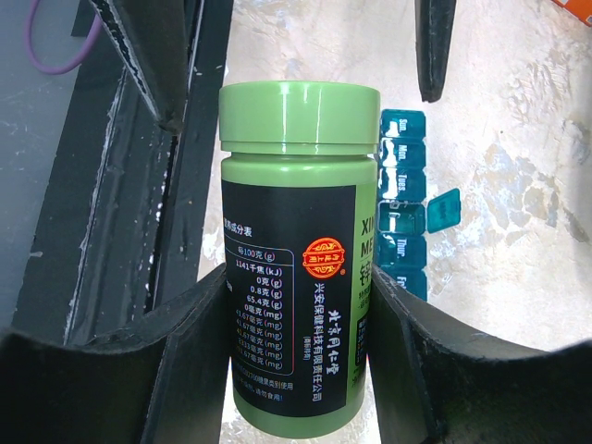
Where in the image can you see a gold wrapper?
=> not in the image
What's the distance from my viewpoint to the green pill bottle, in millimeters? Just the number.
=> 100
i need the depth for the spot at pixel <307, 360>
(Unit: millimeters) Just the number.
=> 108
